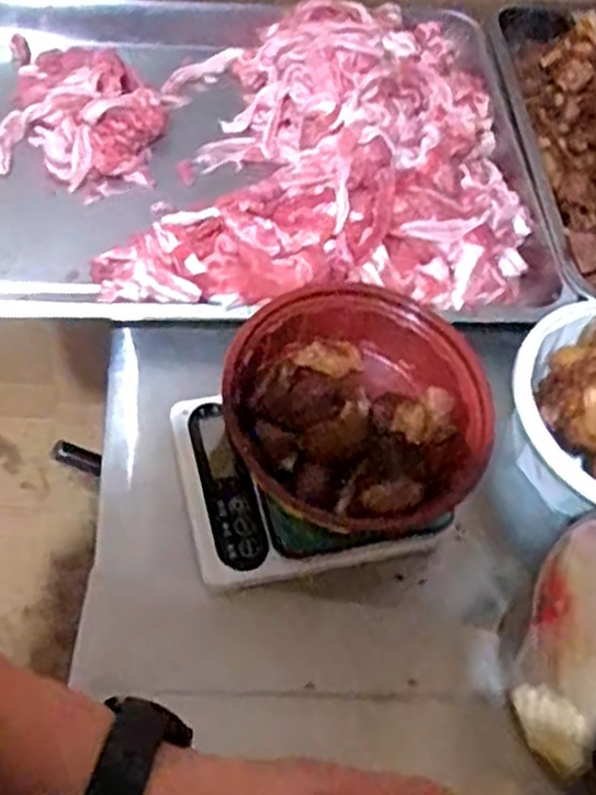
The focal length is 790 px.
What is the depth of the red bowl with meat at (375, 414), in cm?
55.1
